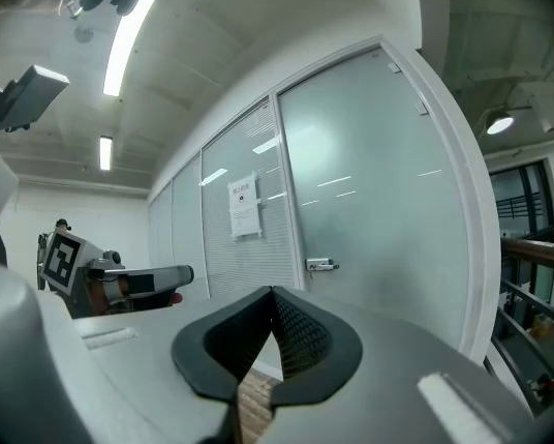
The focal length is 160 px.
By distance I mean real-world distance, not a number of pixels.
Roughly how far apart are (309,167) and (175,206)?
213.5 cm

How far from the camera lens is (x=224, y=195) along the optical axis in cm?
131.8

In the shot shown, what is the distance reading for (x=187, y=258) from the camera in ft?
5.94

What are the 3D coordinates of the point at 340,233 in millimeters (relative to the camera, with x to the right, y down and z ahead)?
(334, 62, 787)

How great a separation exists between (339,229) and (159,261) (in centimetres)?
346.7

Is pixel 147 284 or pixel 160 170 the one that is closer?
pixel 147 284

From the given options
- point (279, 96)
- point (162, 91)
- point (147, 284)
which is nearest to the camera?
point (147, 284)

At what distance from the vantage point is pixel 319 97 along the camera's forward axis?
815 millimetres

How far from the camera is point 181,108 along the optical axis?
212.4cm

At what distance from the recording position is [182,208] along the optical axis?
1.92 metres

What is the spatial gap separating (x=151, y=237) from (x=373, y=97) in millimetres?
4615

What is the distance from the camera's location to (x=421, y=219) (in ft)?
1.81

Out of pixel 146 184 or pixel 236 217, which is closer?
pixel 236 217

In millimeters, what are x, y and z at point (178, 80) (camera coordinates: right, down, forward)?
(-1523, -2146, 1600)

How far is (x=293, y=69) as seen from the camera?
0.86 metres

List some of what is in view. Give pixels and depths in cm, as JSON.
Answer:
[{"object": "handle", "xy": [320, 263], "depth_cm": 84.3}]

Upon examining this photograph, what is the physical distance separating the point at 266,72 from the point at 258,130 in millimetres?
595

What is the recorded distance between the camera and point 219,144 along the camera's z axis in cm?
140.5
